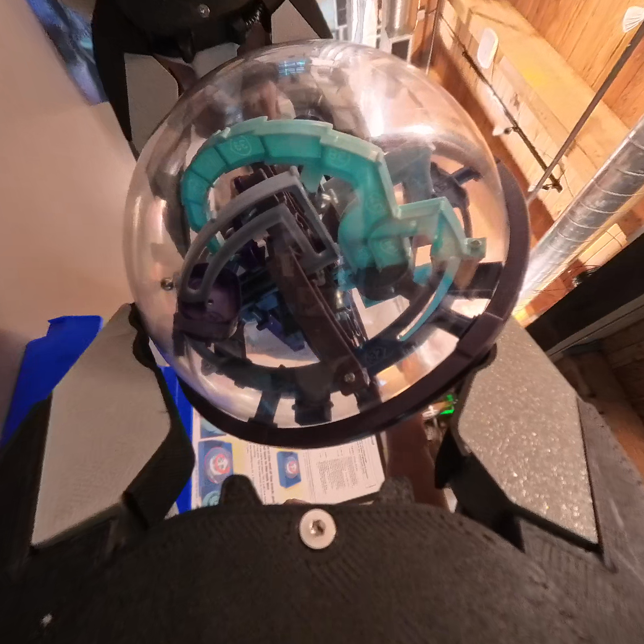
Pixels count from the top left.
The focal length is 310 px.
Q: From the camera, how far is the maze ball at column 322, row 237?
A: About 9.0 centimeters.
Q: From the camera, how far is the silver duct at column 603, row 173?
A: About 160.7 centimeters.
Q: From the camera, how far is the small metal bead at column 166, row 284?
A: About 10.0 centimeters.
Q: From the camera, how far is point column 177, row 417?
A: About 7.2 centimeters.
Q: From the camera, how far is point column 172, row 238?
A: About 10.0 centimeters.
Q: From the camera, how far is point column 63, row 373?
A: About 32.1 centimeters.
